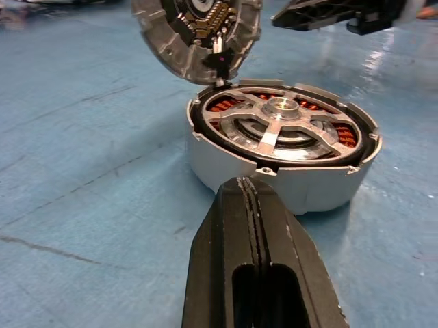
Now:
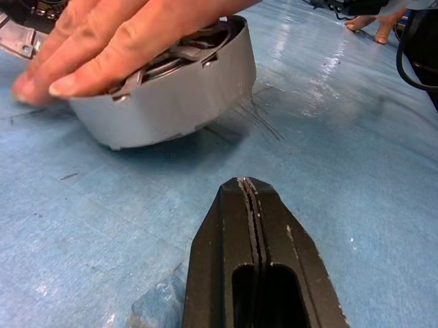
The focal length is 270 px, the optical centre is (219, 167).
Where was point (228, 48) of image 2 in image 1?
moved
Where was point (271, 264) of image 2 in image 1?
on the gripper
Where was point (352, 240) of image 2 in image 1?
out of view
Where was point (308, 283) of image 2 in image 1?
on the gripper
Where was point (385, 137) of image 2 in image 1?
out of view
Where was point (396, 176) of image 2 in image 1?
out of view
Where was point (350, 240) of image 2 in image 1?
out of view
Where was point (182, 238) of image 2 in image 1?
hidden
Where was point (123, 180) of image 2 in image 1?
hidden
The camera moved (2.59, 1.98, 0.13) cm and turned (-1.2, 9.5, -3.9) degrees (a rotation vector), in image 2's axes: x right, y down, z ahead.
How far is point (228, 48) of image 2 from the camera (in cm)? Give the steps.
In image 1: it moved, so can't triangulate
Depth ≈ 10.9 cm
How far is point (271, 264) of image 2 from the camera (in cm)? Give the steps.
In image 1: it moves with the camera, so can't triangulate
Depth ≈ 5.9 cm
